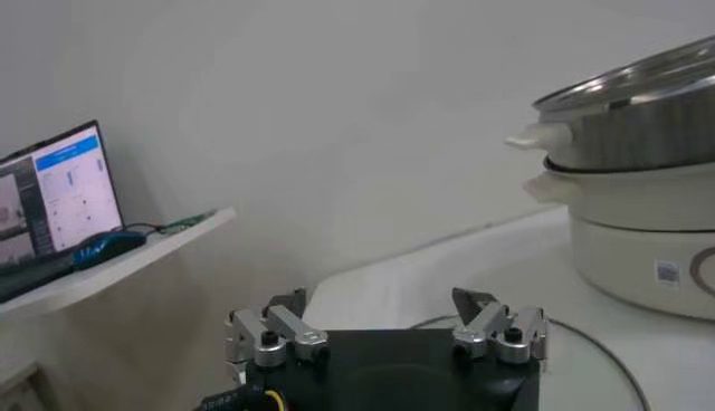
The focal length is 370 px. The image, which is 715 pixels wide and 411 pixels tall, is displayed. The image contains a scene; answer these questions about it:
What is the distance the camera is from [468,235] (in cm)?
70.9

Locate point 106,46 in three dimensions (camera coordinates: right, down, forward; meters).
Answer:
(-0.512, -0.337, 0.744)

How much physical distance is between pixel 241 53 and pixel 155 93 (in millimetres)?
206

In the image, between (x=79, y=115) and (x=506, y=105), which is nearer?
(x=506, y=105)

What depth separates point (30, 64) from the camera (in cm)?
77.7

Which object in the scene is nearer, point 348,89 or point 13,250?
point 348,89

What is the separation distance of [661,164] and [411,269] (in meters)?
0.41

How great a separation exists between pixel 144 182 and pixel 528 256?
2.555ft

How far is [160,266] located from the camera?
0.85 meters

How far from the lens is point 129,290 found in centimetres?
87.8

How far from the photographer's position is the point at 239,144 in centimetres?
75.2

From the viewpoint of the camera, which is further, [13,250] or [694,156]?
[13,250]

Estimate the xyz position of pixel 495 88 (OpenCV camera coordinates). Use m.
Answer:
(0.249, -0.222, 0.664)

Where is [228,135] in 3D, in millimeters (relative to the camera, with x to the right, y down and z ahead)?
(-264, -155, 752)

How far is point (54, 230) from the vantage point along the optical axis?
2.504ft

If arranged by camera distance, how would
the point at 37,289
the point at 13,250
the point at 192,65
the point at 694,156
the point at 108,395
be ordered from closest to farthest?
1. the point at 694,156
2. the point at 37,289
3. the point at 192,65
4. the point at 13,250
5. the point at 108,395

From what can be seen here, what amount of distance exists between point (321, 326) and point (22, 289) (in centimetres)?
39.2

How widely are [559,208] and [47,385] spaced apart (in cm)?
133.6

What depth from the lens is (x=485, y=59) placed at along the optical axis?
2.150 feet

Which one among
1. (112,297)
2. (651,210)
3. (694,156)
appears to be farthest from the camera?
(112,297)

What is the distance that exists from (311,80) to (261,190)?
0.794ft

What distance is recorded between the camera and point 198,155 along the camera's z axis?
0.77 metres

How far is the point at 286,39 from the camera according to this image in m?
0.69
